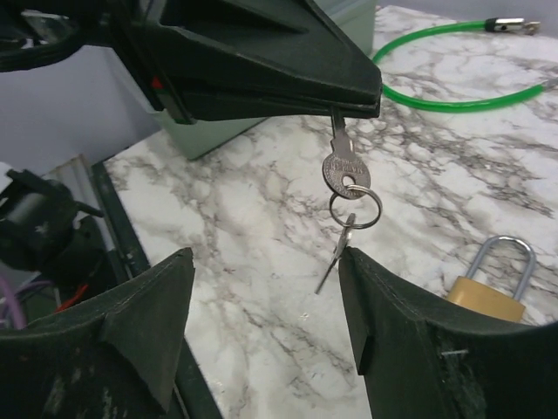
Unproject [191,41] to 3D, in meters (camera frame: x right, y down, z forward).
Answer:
(-0.030, -0.056, 0.111)

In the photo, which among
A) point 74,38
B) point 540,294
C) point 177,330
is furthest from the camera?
point 540,294

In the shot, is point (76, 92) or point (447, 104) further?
point (76, 92)

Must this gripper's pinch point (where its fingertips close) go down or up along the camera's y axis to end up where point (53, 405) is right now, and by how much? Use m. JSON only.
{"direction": "down", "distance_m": 0.016}

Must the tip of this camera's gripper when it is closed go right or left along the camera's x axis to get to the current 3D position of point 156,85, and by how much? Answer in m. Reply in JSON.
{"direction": "left", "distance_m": 0.045}

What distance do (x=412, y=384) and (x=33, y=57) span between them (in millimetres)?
182

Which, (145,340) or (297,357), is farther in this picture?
(297,357)

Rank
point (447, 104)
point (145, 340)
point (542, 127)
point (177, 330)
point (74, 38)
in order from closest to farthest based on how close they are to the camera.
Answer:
point (145, 340)
point (177, 330)
point (74, 38)
point (542, 127)
point (447, 104)

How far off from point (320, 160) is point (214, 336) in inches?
10.75

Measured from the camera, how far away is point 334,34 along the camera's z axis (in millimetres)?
125

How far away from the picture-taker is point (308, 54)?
123 millimetres

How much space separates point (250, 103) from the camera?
0.454ft

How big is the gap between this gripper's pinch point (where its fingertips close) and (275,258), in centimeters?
25.0

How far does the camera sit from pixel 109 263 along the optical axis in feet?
1.46

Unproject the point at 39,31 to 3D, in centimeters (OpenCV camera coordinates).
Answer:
(-10.8, -8.0, 15.0)

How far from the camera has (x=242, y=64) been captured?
0.12 meters

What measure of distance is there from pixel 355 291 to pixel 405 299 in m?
0.04

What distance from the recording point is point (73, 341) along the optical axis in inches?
2.55

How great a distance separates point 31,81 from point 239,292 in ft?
1.62

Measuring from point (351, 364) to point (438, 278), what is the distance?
12.0cm

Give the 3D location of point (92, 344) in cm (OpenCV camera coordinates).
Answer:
(-4.0, 2.8, 7.1)

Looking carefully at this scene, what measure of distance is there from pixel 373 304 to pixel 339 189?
0.04m

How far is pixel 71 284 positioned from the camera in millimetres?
416

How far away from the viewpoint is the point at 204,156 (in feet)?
1.82

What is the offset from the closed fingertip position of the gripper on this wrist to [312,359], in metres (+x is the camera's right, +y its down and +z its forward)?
(0.034, 0.116, 0.166)

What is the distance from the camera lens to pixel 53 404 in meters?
0.06

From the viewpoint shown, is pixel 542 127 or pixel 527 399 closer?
pixel 527 399
